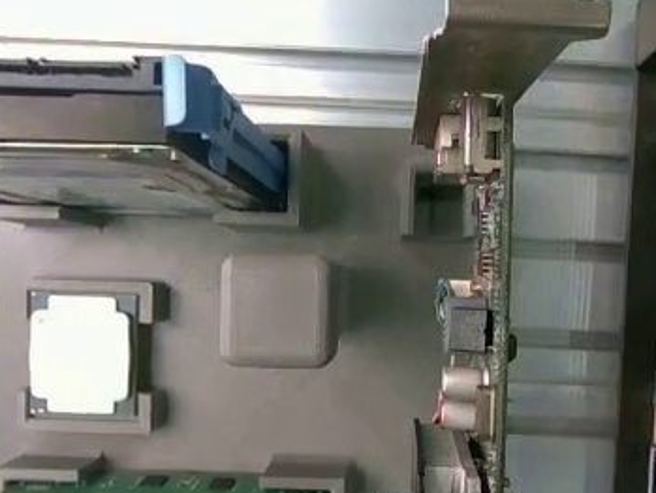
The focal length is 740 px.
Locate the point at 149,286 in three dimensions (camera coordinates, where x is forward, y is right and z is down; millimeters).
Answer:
(326, -75, 18)

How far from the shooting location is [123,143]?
18.5cm

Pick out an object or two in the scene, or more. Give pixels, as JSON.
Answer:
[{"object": "gpu", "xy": [487, 221]}]

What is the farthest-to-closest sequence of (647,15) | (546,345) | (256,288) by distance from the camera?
1. (546,345)
2. (647,15)
3. (256,288)

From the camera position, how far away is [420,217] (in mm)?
293

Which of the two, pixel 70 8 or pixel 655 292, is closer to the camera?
pixel 655 292

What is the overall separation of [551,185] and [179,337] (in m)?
0.179

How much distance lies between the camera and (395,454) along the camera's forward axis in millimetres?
323

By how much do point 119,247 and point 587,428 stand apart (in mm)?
223

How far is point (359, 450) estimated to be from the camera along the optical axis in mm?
325

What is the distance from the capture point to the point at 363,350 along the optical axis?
12.89 inches

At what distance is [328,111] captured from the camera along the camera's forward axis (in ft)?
1.113

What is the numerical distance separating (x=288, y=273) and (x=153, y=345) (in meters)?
0.166

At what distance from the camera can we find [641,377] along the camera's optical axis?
0.984 ft

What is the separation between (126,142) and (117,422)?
0.178 metres

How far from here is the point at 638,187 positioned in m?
0.303

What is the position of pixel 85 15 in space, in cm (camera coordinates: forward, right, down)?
(35.4, -10.7, -10.2)

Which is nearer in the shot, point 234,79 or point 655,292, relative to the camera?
point 655,292
